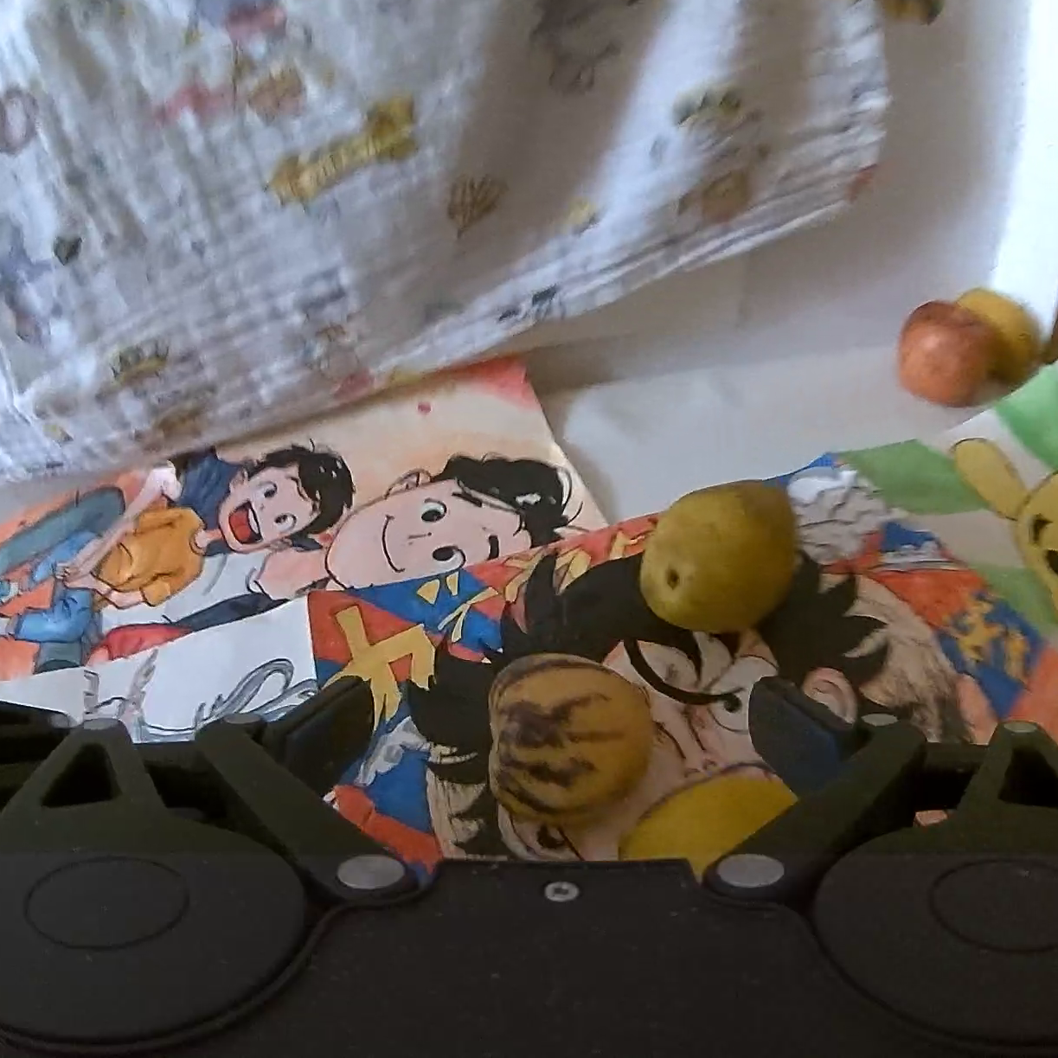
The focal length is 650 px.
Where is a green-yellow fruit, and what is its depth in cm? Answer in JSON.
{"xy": [720, 555], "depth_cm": 21.6}
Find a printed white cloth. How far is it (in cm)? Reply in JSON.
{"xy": [176, 193], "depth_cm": 22.3}
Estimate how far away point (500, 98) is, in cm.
23.8
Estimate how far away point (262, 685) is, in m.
0.233
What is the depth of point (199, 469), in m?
0.340
